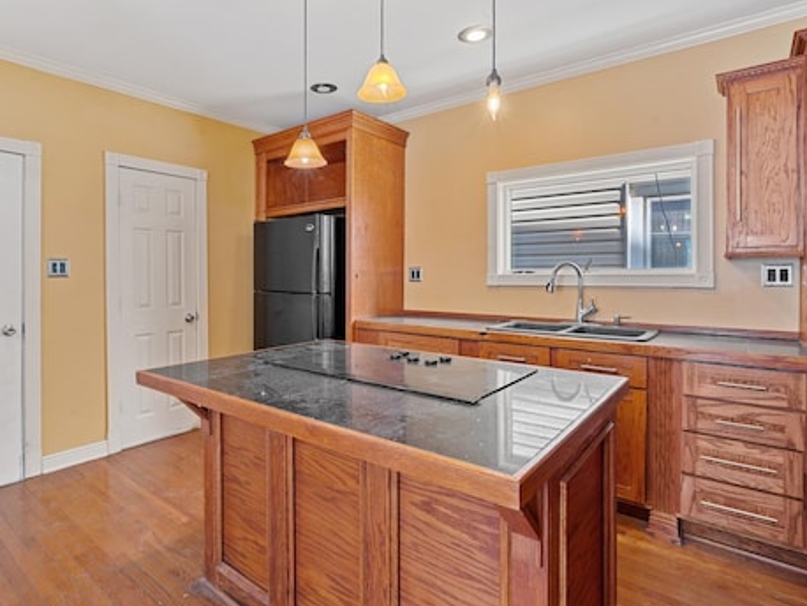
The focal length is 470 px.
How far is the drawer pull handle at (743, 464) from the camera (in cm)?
211.5
